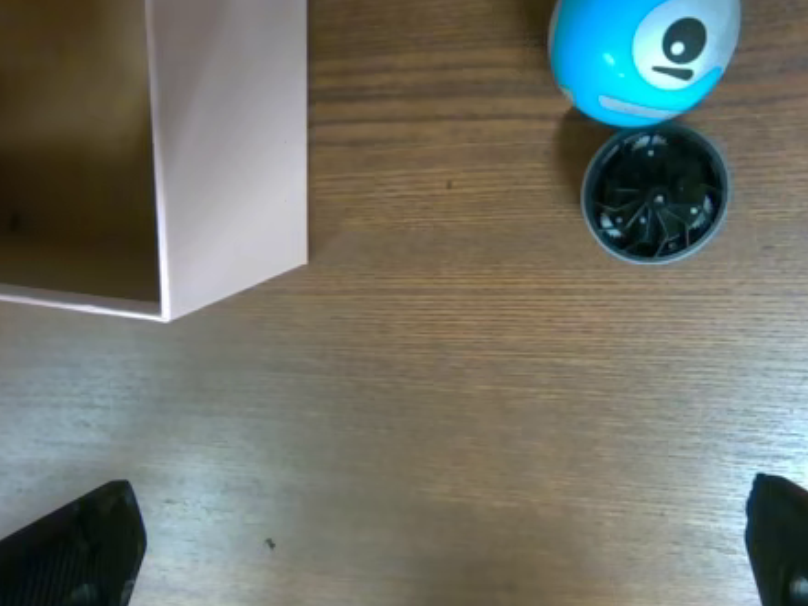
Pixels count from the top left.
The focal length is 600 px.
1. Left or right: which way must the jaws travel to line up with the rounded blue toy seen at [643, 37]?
right
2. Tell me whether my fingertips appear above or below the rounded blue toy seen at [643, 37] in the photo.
below
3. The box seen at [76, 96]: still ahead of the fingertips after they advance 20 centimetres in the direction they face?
yes
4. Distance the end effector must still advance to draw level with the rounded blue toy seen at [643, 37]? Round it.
about 0.12 metres
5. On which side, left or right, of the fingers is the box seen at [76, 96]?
left
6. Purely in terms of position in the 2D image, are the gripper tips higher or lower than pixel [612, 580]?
higher
